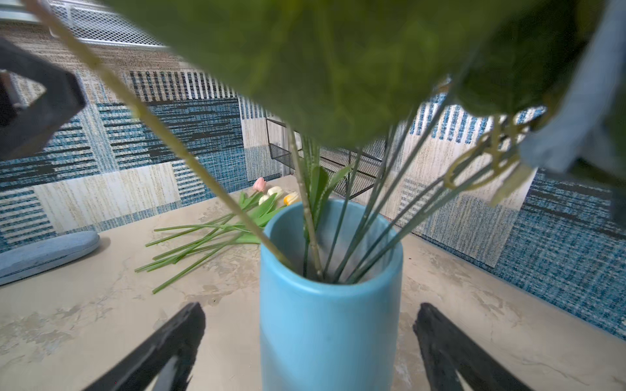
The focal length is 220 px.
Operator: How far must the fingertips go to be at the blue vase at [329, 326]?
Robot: Roughly 1.3 cm.
